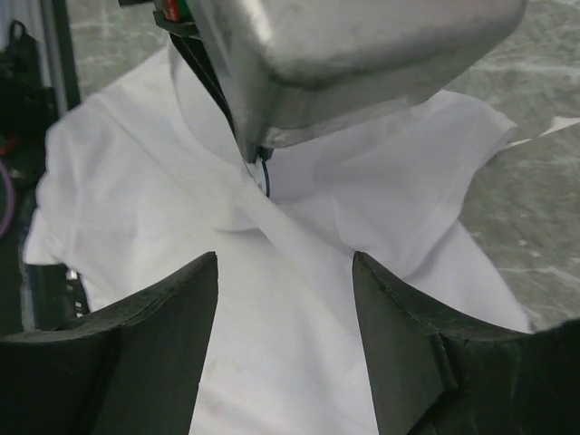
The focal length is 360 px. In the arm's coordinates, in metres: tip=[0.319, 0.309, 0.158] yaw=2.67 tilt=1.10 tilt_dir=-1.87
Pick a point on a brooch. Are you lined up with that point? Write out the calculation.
Brooch: pixel (265, 178)
Spot straight below the gripper: (349, 272)
Gap right in the picture ≈ -0.029 m
Gap up in the picture ≈ 0.050 m
Picture right, in the arm's axes = (cos(yaw), sin(yaw)) = (cos(2.67), sin(2.67)) = (-0.891, 0.454)
Picture up, in the arm's axes = (-sin(yaw), cos(yaw)) = (-0.454, -0.891)
Move = gap right × picture right + gap up × picture up = -0.029 × (-0.891, 0.454) + 0.050 × (-0.454, -0.891) = (0.003, -0.058) m
Target = tip + move = (0.319, 0.309) + (0.003, -0.058) = (0.322, 0.251) m
Distance to move = √(0.003² + (-0.058)²) = 0.058 m
Lined up (within 0.02 m)? 0.058 ≥ 0.02, so no
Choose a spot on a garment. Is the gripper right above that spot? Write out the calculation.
Garment: pixel (299, 344)
Spot straight below the gripper: (349, 272)
Gap right in the picture ≈ -0.042 m
Gap up in the picture ≈ -0.057 m
Picture right, in the arm's axes = (cos(yaw), sin(yaw)) = (cos(2.67), sin(2.67)) = (-0.891, 0.454)
Picture up, in the arm's axes = (-sin(yaw), cos(yaw)) = (-0.454, -0.891)
Move = gap right × picture right + gap up × picture up = -0.042 × (-0.891, 0.454) + (-0.057) × (-0.454, -0.891) = (0.063, 0.032) m
Target = tip + move = (0.319, 0.309) + (0.063, 0.032) = (0.382, 0.341) m
Distance to move = √(0.063² + 0.032²) = 0.071 m
Lined up (within 0.02 m)? 0.071 ≥ 0.02, so no
